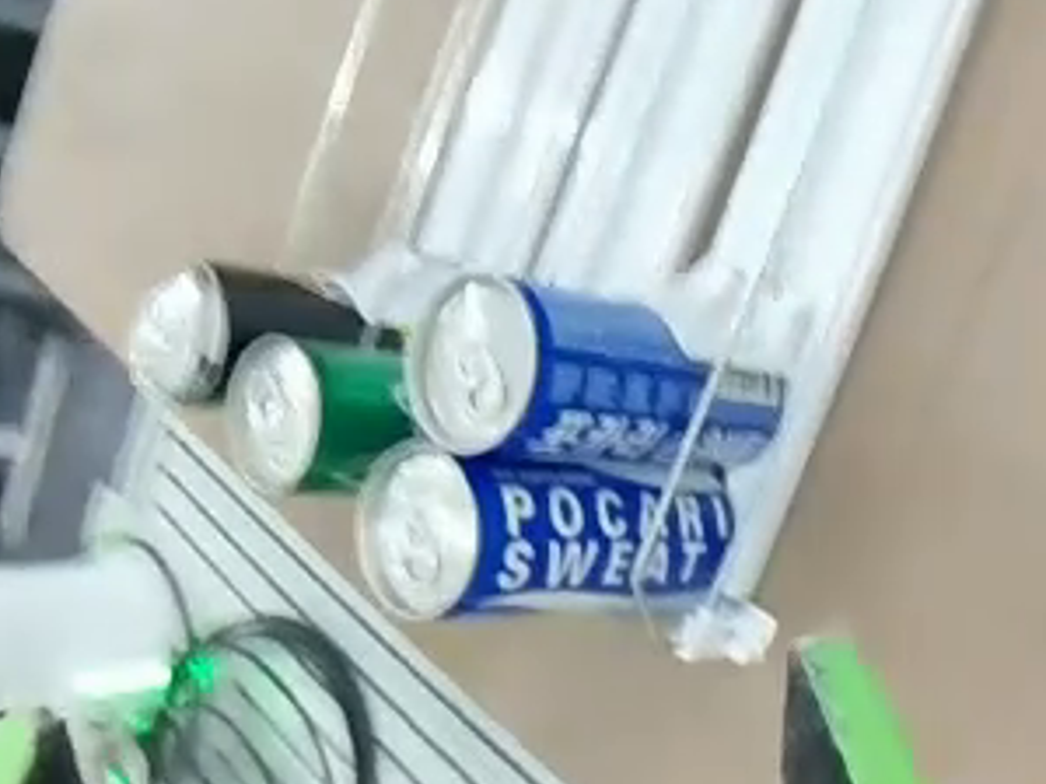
Operator: Mirror the photo across its vertical centre line. From the green can @ (316, 407), which way is the blue can @ (516, 365) now, left or right?
Robot: Left.
Operator: Camera's view: is rightward or leftward the way to push the green can @ (316, 407) so it ends up touching the blue can @ (516, 365)?
Robot: Rightward.
